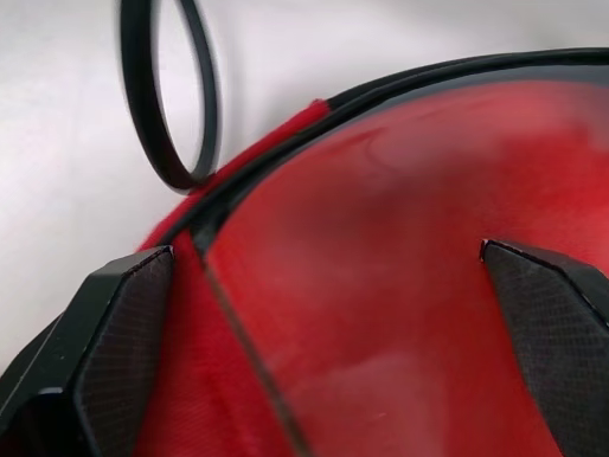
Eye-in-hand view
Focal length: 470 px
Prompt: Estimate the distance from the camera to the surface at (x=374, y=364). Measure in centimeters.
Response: 9.3 cm

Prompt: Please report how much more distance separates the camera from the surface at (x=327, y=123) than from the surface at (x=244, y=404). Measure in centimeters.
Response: 2.8 cm

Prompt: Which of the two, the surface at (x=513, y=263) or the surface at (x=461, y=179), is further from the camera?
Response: The surface at (x=461, y=179)

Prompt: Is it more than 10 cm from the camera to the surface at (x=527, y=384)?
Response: No

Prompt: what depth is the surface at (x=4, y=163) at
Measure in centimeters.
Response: 11.4 cm

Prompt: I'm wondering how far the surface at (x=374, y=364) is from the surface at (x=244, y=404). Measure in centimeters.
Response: 2.7 cm

